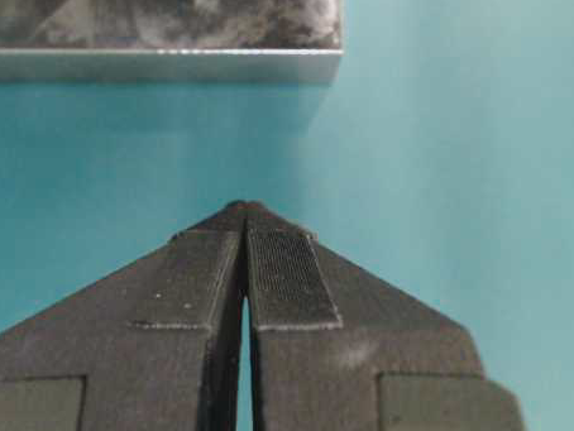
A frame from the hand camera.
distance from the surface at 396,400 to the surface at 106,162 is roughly 18 centimeters
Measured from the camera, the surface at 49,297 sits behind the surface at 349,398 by 16 centimeters.
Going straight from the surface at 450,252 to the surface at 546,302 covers 3 centimeters.
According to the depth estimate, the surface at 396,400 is 8 centimeters from the camera.
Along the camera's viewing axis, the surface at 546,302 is 24 centimeters out.
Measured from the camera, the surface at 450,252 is 24 centimeters away.
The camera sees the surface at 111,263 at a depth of 24 centimeters.
